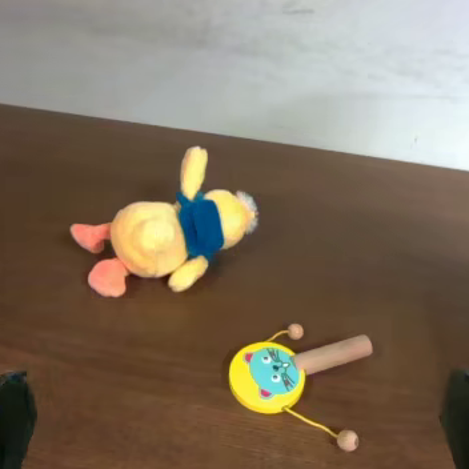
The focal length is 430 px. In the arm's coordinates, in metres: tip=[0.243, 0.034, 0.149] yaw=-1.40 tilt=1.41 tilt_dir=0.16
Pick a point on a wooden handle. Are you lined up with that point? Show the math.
Wooden handle: at (327, 357)
Where the gripper would land if lowered straight down: below the picture
Offset right in the picture ≈ 0.074 m
Offset up in the picture ≈ 0.136 m
Picture right, in the arm's axes = (cos(yaw), sin(yaw)) = (cos(-1.40), sin(-1.40)) = (0.170, -0.985)
Picture up, in the arm's axes = (-sin(yaw), cos(yaw)) = (0.985, 0.170)
Move = offset right × picture right + offset up × picture up = 0.074 × (0.170, -0.985) + 0.136 × (0.985, 0.170) = (0.147, -0.050) m
New position = tip + move = (0.243, 0.034) + (0.147, -0.050) = (0.390, -0.016) m
Length of the move = √(0.147² + (-0.050)²) = 0.155 m
Lined up (within 0.02 m)? 0.155 ≥ 0.02, so no
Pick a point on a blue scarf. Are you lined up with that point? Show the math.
Blue scarf: at (200, 220)
Where the gripper would land if lowered straight down: below the picture
Offset right in the picture ≈ -0.022 m
Offset up in the picture ≈ 0.233 m
Picture right, in the arm's axes = (cos(yaw), sin(yaw)) = (cos(-1.40), sin(-1.40)) = (0.170, -0.985)
Picture up, in the arm's axes = (-sin(yaw), cos(yaw)) = (0.985, 0.170)
Move = offset right × picture right + offset up × picture up = -0.022 × (0.170, -0.985) + 0.233 × (0.985, 0.170) = (0.226, 0.061) m
New position = tip + move = (0.243, 0.034) + (0.226, 0.061) = (0.469, 0.095) m
Length of the move = √(0.226² + 0.061²) = 0.234 m
Lined up (within 0.02 m)? 0.234 ≥ 0.02, so no
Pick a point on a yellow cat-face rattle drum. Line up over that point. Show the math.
Yellow cat-face rattle drum: at (268, 371)
Where the gripper would land if lowered straight down: below the picture
Offset right in the picture ≈ 0.033 m
Offset up in the picture ≈ 0.122 m
Picture right, in the arm's axes = (cos(yaw), sin(yaw)) = (cos(-1.40), sin(-1.40)) = (0.170, -0.985)
Picture up, in the arm's axes = (-sin(yaw), cos(yaw)) = (0.985, 0.170)
Move = offset right × picture right + offset up × picture up = 0.033 × (0.170, -0.985) + 0.122 × (0.985, 0.170) = (0.126, -0.012) m
New position = tip + move = (0.243, 0.034) + (0.126, -0.012) = (0.369, 0.022) m
Length of the move = √(0.126² + (-0.012)²) = 0.127 m
Lined up to begin with (within 0.02 m)? 0.127 ≥ 0.02, so no
